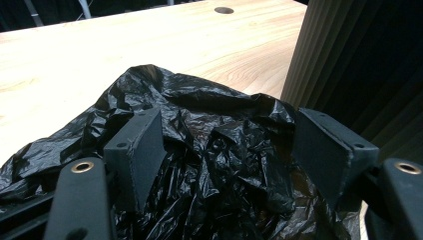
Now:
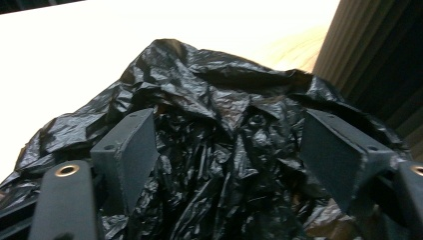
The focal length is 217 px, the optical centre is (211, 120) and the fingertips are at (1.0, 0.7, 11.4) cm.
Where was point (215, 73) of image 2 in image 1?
[188, 97]
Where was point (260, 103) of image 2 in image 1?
[222, 128]
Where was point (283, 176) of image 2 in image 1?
[248, 193]
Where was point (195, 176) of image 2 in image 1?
[164, 196]
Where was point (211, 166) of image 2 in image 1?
[181, 186]
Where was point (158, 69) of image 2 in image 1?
[132, 95]
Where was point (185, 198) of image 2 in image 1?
[154, 218]
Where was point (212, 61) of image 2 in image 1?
[185, 86]
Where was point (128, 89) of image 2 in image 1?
[102, 115]
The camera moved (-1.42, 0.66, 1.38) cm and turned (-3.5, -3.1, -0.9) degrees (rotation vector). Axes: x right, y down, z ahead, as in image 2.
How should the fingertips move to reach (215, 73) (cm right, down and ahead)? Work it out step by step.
Match in image 1: (188, 97)
Lens distortion: small
Corrected for the turn = (188, 97) rotated by (3.5, 3.1, 0.9) degrees = (200, 83)
Parallax in x = 200 - 215 = -15 px
Pixels from centre = 200 - 211 = -11 px
Depth = (focal length · move right - pixels from centre · move ahead) / parallax = (217 · (-1.42) - (-11) · 1.38) / (-15) = (-308.14 - (-15.18)) / (-15) = -292.96 / (-15) = 19.5 cm
Right of the camera = (x - centre x) · depth / focal length = (215 - 211) · 19.5 / 217 = 0.4 cm
Down from the camera = (y - centre y) · depth / focal length = (73 - 120) · 19.5 / 217 = -4.2 cm
Offset = (right, down, depth) - fingertips = (0.4, -4.2, 19.5) - (1.0, 0.7, 11.4) = (-0.6, -4.9, 8.1) cm
Between the fingers? no
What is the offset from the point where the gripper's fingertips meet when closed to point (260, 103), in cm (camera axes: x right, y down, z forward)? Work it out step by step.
Match in image 1: (222, 128)
Lens distortion: small
Corrected for the turn = (222, 128) rotated by (3.5, 3.1, 0.9) degrees = (234, 115)
Parallax in x = 234 - 260 = -26 px
Pixels from centre = 234 - 211 = 23 px
Depth = (focal length · move right - pixels from centre · move ahead) / parallax = (217 · (-1.42) - 23 · 1.38) / (-26) = (-308.14 - 31.74) / (-26) = -339.88 / (-26) = 13.1 cm
Right of the camera = (x - centre x) · depth / focal length = (260 - 211) · 13.1 / 217 = 3.0 cm
Down from the camera = (y - centre y) · depth / focal length = (103 - 120) · 13.1 / 217 = -1.0 cm
Offset = (right, down, depth) - fingertips = (3.0, -1.0, 13.1) - (1.0, 0.7, 11.4) = (2.0, -1.7, 1.7) cm
Between the fingers? no
